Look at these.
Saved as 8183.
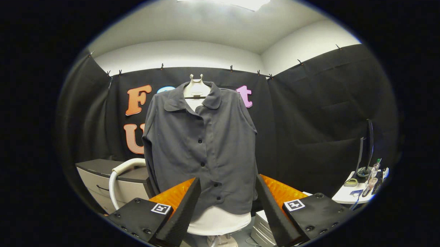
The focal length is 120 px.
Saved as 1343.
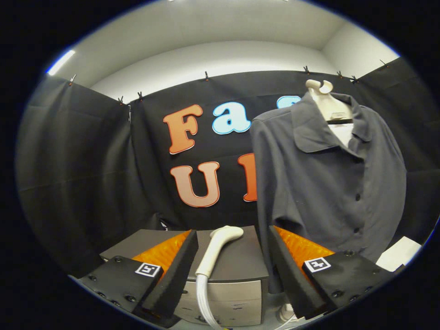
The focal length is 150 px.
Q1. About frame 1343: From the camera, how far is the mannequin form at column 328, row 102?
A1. The mannequin form at column 328, row 102 sits about 28.7cm away.

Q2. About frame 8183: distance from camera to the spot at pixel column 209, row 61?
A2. Maybe 147.1cm.

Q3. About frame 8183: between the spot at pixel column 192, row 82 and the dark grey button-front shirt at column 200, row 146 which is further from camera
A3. The spot at pixel column 192, row 82 is more distant.

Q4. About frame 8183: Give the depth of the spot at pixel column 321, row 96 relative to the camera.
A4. 81.1cm, roughly.

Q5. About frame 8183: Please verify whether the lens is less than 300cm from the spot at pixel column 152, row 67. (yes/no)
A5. Yes

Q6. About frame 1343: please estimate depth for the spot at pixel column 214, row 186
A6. The camera is 95.1cm from the spot at pixel column 214, row 186.

